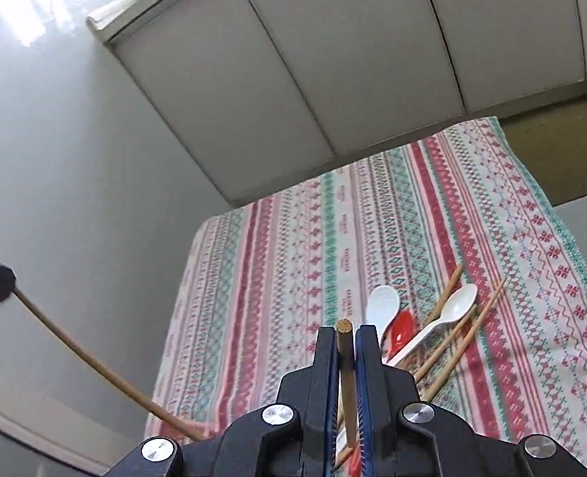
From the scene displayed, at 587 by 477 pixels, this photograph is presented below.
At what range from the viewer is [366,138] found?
3.538ft

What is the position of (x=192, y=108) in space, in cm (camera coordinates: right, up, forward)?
(-29.6, 36.7, 105.0)

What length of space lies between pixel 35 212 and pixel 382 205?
63.3cm

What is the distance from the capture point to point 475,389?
330 mm

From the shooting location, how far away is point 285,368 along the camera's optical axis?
0.469 m

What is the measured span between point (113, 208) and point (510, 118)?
111.4 cm

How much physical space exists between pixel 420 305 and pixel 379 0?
2.429ft

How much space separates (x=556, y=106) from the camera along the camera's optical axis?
3.067 ft

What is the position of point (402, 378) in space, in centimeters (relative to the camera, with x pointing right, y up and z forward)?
(2.7, -3.6, 9.2)

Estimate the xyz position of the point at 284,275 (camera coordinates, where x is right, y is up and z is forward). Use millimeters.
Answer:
(-14, -55, 576)

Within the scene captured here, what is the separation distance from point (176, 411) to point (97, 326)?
0.999ft

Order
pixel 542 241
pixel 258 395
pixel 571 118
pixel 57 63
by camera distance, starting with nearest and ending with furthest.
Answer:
pixel 542 241 < pixel 258 395 < pixel 57 63 < pixel 571 118

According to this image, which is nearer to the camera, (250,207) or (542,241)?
(542,241)

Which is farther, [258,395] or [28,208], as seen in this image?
[28,208]

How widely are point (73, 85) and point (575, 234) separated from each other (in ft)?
3.902

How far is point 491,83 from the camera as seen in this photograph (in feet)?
2.974

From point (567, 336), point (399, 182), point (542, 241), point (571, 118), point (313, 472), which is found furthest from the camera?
point (571, 118)

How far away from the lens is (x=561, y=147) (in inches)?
32.89

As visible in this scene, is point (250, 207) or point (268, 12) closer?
point (250, 207)

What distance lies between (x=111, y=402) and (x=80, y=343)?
0.420 feet

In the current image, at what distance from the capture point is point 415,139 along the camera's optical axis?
41.92 inches

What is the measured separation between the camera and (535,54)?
0.819 meters

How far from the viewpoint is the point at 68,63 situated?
0.759m
